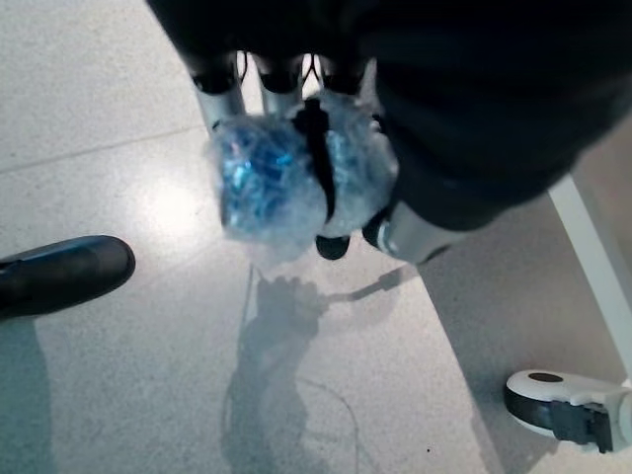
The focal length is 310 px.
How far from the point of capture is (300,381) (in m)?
0.408

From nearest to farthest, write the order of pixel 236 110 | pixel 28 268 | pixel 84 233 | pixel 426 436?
pixel 236 110, pixel 28 268, pixel 84 233, pixel 426 436

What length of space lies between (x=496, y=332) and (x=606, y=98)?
0.523 metres

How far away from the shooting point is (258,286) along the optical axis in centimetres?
42.1

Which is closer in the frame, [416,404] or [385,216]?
[385,216]

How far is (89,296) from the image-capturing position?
1.195 ft

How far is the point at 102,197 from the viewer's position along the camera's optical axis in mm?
400

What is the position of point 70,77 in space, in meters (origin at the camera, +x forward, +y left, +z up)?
(0.427, 0.347, 0.243)

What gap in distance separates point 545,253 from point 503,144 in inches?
25.31

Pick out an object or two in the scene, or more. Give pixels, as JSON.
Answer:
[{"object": "caster wheel", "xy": [562, 406]}, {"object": "white frame leg", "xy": [593, 237]}]

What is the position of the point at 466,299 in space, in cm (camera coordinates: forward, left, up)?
(51.2, -23.7, -7.5)

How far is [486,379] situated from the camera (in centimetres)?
49.0

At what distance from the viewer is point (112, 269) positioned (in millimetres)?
373

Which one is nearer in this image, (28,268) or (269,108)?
(269,108)

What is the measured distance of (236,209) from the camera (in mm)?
130

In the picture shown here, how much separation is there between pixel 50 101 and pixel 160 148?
149 mm

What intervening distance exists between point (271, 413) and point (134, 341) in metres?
0.186

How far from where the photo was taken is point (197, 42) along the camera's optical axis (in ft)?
0.300
